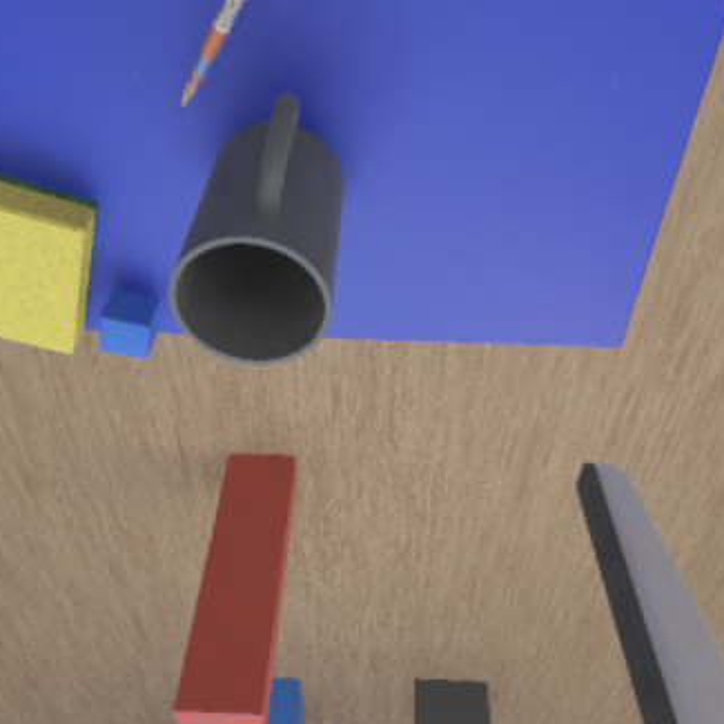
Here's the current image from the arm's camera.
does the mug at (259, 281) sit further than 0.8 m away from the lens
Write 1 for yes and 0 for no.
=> 0
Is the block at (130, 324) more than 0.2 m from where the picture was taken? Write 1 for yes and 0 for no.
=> 1
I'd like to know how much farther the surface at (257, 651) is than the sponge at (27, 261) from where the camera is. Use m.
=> around 1.023 m
